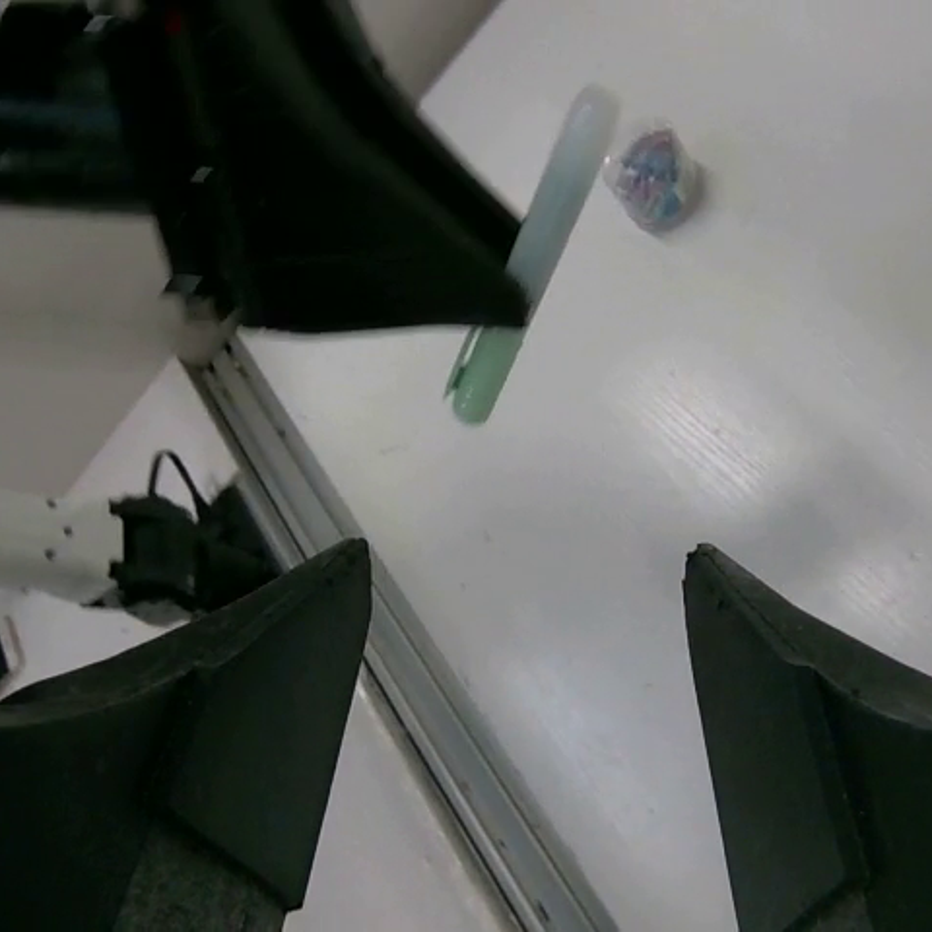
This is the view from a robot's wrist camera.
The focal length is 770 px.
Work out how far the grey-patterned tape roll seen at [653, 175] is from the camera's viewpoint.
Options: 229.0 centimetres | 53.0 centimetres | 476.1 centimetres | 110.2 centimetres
53.0 centimetres
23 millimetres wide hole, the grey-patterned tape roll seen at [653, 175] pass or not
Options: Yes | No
No
